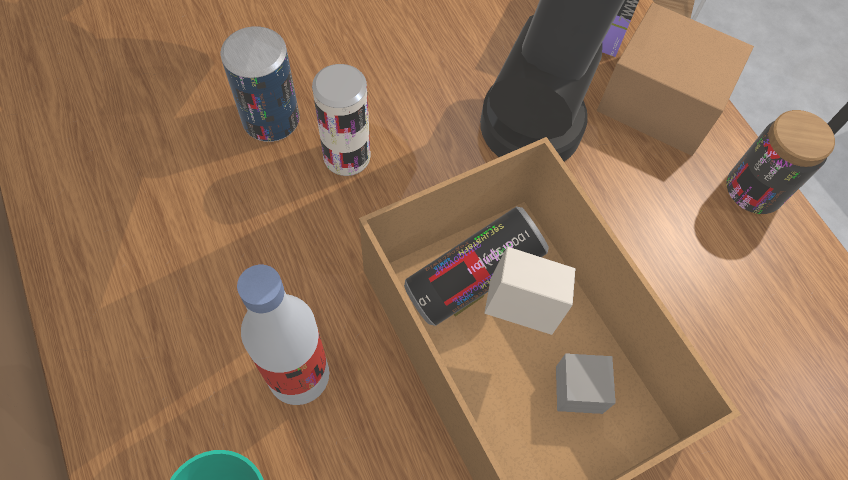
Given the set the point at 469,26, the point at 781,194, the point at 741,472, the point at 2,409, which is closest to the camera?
the point at 2,409

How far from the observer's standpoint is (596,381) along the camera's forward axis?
660mm

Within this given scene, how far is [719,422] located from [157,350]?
1.704 ft

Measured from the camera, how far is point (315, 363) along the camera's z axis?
0.61 m

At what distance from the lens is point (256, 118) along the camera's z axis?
2.535 feet

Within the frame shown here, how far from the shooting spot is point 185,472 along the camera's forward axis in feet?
1.88

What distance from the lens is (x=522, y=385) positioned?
0.70 m

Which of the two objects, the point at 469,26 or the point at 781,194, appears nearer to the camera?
the point at 781,194

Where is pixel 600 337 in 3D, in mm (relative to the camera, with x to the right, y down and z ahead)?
(180, 99, 726)

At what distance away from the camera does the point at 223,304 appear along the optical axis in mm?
729

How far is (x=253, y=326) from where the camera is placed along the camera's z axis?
0.54 meters

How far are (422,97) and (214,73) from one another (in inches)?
9.90

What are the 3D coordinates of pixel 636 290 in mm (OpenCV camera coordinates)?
(191, 45, 642)

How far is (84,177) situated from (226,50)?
0.737 feet

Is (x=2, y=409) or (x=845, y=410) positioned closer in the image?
(x=2, y=409)

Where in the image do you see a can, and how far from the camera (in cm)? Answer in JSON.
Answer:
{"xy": [342, 118], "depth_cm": 69.9}

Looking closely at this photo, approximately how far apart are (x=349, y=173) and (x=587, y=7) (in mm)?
313

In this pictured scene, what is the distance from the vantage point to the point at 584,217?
0.68m
